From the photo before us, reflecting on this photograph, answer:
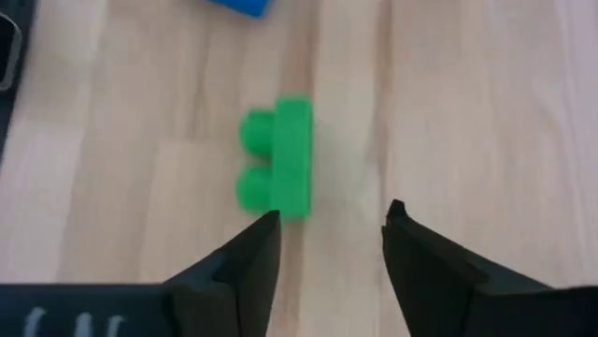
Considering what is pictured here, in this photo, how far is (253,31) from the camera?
0.184 metres

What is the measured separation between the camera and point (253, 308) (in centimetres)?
7.0

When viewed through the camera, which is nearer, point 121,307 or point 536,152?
point 121,307

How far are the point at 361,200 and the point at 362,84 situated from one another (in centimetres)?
6.9

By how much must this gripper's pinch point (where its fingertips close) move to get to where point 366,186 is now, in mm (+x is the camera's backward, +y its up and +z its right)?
(-63, 9, 27)

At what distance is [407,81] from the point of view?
183 millimetres

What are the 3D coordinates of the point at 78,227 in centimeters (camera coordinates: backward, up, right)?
(-16.4, -3.1, -12.1)

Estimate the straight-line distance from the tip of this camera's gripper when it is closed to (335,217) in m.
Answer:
0.061

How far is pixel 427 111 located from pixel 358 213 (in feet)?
0.243

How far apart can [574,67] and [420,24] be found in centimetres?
10.0

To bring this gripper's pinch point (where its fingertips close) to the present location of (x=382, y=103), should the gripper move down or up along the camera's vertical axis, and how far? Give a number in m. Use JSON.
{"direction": "up", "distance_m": 0.058}

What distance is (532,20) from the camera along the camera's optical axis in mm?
192

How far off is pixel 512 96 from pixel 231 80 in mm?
171

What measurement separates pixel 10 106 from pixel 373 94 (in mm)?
210

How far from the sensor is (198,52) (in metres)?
0.181

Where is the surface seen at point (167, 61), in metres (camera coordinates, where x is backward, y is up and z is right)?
(-0.179, 0.065, -0.079)

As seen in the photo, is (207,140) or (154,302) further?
(207,140)

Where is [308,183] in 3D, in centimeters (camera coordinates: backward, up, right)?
(-14.4, -0.6, 0.4)

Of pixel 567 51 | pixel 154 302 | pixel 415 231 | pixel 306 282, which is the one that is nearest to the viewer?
pixel 154 302

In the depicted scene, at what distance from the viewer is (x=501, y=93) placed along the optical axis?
0.184 m

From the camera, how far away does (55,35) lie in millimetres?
180

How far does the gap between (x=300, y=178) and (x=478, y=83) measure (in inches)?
5.20

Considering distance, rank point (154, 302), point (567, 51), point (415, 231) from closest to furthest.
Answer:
point (154, 302) → point (415, 231) → point (567, 51)

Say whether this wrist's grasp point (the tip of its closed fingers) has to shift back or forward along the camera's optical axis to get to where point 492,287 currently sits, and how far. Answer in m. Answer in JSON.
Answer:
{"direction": "back", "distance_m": 0.053}

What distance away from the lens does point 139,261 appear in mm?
162

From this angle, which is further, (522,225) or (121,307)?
(522,225)

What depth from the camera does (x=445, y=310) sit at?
67mm
